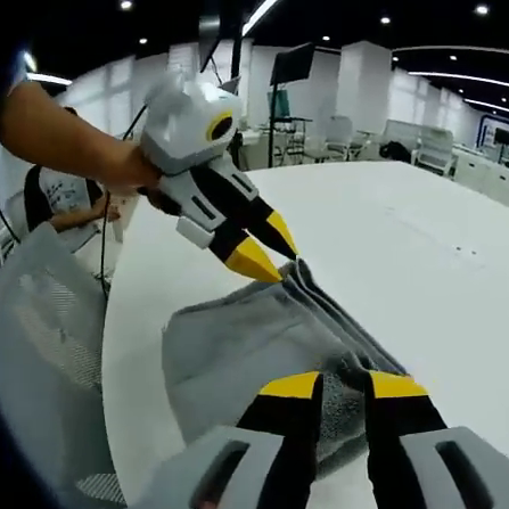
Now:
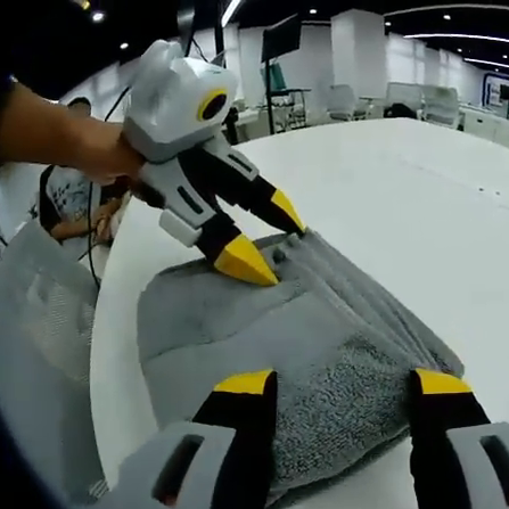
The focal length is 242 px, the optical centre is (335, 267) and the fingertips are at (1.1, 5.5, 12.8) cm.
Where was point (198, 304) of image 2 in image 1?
[214, 330]
